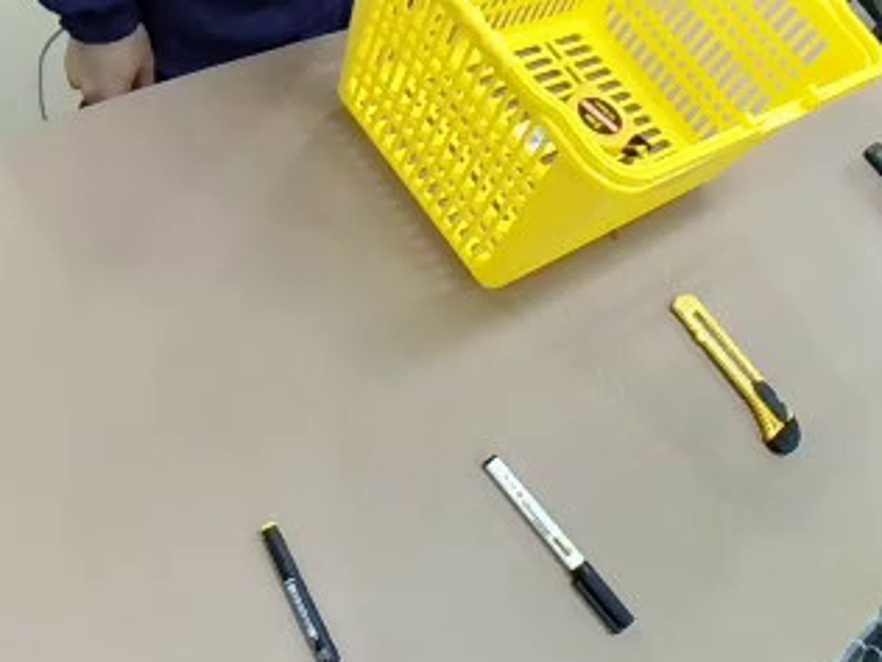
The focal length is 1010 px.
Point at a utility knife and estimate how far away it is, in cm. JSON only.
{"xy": [732, 372], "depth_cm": 75.0}
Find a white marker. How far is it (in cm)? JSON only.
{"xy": [556, 543], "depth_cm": 62.6}
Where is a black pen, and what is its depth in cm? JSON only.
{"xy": [316, 632], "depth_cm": 53.9}
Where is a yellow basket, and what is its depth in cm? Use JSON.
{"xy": [456, 110], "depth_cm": 58.5}
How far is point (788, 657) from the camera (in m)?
0.677
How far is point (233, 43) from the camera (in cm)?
83.9
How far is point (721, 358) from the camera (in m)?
0.751
